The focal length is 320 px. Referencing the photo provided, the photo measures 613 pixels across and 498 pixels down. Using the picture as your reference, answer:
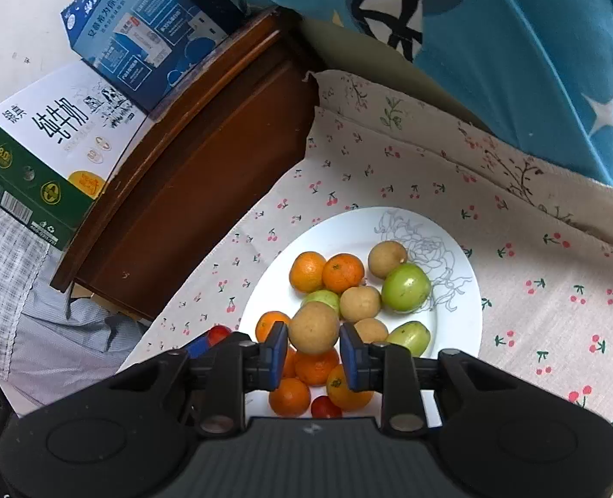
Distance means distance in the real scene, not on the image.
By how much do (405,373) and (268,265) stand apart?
26.1 cm

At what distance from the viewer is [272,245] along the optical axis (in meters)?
0.341

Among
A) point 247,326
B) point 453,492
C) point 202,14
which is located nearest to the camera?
point 453,492

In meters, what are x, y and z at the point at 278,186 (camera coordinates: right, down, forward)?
(-0.033, -0.074, 0.375)

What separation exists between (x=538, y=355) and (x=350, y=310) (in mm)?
126

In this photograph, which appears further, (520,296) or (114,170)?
(114,170)

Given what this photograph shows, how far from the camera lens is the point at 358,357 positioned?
0.335ft

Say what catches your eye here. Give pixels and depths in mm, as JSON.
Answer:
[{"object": "tan longan", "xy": [313, 327], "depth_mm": 141}, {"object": "cherry tomato", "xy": [325, 407], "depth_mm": 189}]

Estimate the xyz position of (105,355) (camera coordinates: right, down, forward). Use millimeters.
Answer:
(-440, 230, 573)

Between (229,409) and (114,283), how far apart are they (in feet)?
1.475

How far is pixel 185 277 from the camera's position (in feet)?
1.498

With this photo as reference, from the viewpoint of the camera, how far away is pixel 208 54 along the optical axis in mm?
442

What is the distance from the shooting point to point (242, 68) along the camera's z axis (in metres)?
0.294

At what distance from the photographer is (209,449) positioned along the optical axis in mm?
48

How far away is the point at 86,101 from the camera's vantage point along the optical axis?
393 millimetres

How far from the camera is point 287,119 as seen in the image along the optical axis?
0.361m

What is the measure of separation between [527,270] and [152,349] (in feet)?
1.422

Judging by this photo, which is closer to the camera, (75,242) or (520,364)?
(520,364)
